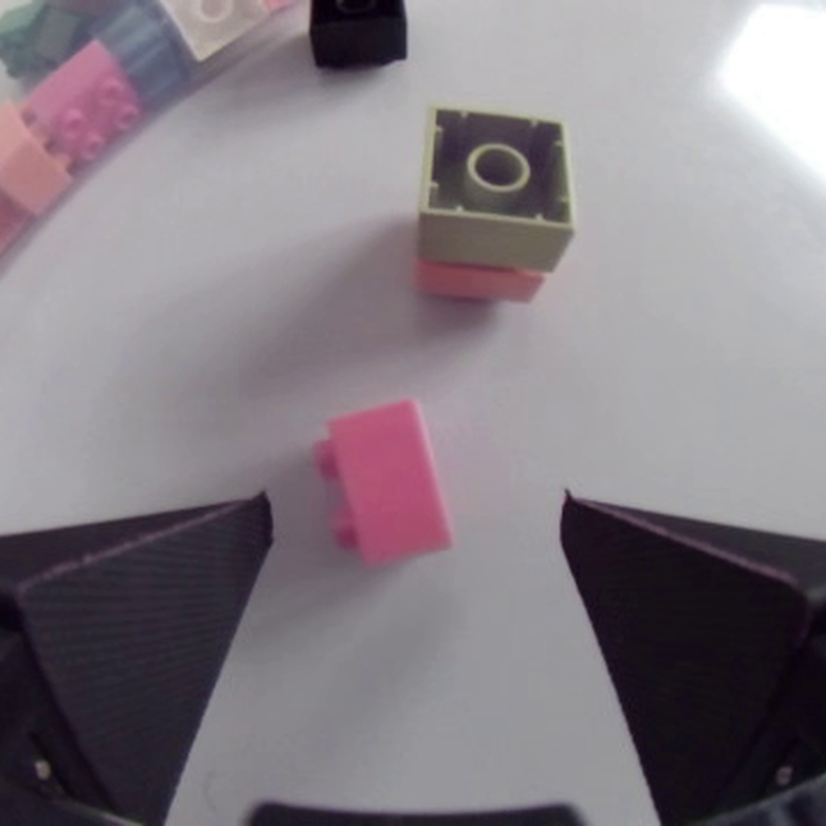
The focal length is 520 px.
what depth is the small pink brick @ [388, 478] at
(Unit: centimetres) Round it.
10cm
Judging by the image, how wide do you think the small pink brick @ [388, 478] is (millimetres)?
21mm
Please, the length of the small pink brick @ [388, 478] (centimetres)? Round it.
3cm
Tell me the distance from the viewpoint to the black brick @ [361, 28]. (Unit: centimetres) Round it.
14cm
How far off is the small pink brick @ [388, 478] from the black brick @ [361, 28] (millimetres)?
137mm
